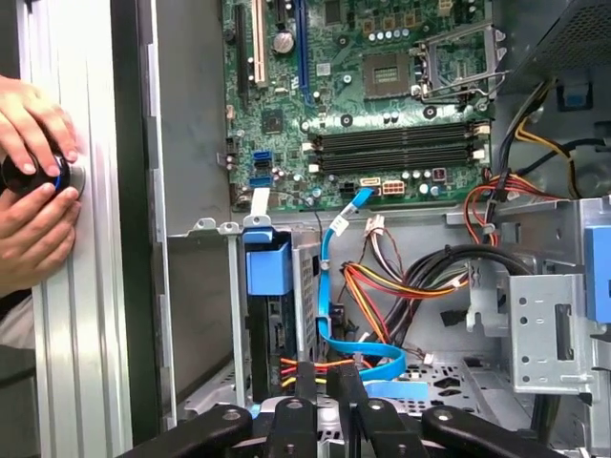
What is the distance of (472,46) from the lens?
328 mm

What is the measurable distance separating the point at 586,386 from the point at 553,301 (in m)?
0.045

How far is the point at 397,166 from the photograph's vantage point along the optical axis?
1.110 ft

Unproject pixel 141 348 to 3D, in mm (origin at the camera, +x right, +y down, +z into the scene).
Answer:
(-98, 69, 225)

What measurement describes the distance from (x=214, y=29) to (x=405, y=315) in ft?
1.050

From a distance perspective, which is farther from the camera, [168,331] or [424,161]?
[424,161]

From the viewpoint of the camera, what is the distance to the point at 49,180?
0.403 m

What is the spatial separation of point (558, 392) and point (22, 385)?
62.66 inches

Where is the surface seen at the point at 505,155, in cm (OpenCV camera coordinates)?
(16.8, -6.7, 31.6)

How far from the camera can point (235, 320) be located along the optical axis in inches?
9.17

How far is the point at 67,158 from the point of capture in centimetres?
42.4

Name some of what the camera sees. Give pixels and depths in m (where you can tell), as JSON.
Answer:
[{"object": "blue flat cable", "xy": [379, 371]}, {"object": "disk", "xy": [274, 334], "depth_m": 0.229}]

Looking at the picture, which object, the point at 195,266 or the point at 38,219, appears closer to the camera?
the point at 195,266

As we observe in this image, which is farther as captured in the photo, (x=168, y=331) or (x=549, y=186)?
(x=549, y=186)

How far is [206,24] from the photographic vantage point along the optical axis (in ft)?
1.147

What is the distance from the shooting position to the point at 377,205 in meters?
0.355

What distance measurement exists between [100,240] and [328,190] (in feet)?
0.898

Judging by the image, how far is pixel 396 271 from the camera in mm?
327
